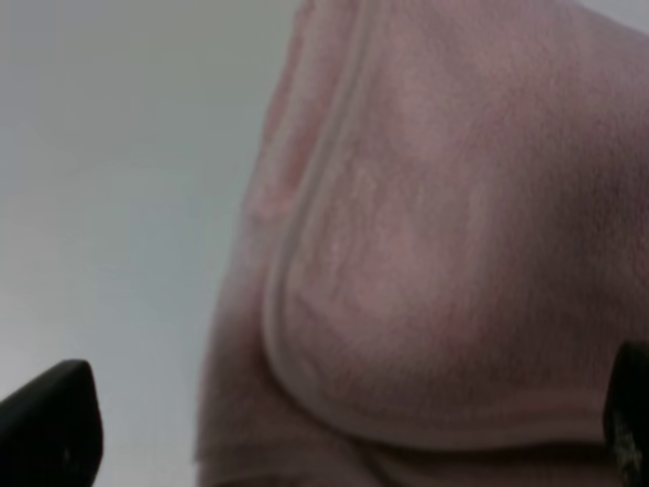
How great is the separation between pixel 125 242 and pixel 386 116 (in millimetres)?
93

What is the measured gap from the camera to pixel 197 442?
19.2 cm

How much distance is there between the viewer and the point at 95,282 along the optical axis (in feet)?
0.639

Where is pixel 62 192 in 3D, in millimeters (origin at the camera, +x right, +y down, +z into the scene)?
(-83, -15, 198)

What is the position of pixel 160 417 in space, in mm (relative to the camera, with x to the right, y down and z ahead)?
(-51, 55, 193)

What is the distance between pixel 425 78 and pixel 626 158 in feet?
0.212

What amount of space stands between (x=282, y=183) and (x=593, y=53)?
0.104 m

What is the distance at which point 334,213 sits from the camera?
0.635 feet

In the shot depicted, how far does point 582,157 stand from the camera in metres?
0.186

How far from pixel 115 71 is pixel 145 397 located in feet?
0.346

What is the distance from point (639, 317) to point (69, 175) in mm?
178

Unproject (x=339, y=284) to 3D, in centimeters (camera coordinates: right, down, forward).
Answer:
(0.5, 1.4, 18.9)

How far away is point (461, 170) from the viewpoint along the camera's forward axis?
0.191m

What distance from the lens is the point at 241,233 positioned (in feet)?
0.659

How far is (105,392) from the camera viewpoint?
191mm

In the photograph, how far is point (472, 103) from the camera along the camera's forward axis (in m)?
0.193

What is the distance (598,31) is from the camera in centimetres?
19.4

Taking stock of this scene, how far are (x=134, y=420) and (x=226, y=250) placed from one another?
0.060 meters
